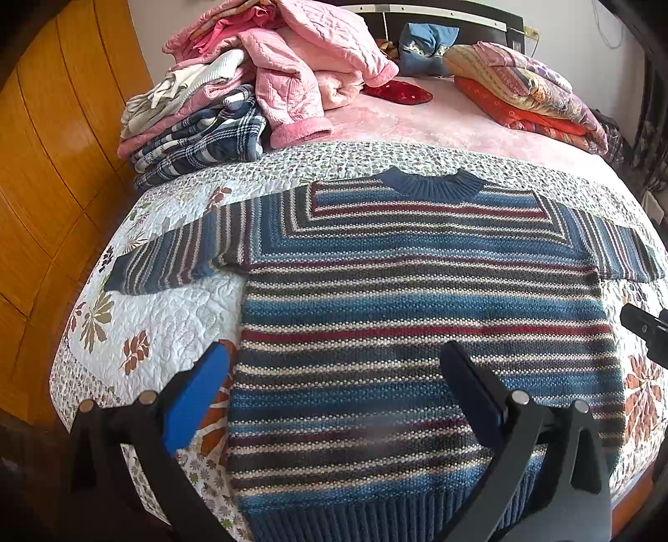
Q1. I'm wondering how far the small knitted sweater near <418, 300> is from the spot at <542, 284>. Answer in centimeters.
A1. 19.3 centimeters

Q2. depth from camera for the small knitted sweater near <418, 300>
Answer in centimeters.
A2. 28.0 centimeters

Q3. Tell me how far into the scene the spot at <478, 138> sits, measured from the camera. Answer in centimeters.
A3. 53.5 centimeters

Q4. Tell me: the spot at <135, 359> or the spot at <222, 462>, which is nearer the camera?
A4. the spot at <222, 462>

